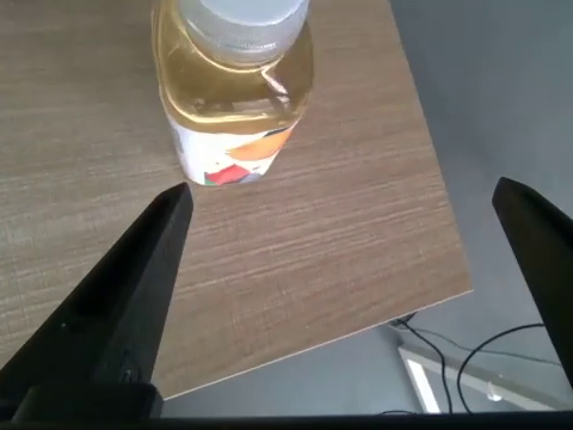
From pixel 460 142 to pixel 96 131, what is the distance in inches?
47.75

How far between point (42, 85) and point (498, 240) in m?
1.272

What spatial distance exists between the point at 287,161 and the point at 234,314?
114 mm

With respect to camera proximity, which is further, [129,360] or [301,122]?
[301,122]

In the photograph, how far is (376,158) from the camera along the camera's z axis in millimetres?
302

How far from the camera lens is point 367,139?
30.2cm

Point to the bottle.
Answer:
(235, 88)

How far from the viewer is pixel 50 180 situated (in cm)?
25.2

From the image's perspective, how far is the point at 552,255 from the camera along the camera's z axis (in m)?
0.087

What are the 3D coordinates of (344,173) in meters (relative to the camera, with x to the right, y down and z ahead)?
(0.045, -0.032, 0.294)

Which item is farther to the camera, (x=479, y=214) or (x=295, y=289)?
(x=479, y=214)

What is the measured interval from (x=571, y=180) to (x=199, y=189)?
58.22 inches

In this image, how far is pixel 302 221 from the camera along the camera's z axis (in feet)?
0.925

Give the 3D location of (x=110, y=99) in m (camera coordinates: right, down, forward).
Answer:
(-0.118, -0.078, 0.267)

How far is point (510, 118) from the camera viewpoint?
1.293m

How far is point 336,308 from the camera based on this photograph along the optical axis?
0.910 ft

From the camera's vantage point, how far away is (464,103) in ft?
4.158

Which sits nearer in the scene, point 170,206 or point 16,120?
point 170,206
